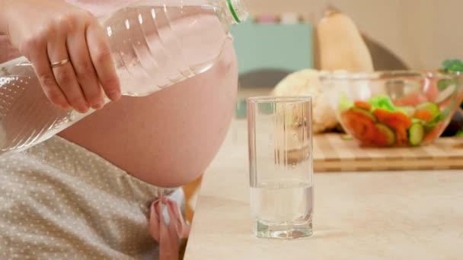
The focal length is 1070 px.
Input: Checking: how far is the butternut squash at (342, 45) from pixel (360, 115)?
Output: 34.9 cm
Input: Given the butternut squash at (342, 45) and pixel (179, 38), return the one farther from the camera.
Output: The butternut squash at (342, 45)
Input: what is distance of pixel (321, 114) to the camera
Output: 176.2 cm
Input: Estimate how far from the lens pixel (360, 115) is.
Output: 160.9 cm
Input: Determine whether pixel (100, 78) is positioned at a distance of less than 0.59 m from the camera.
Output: No
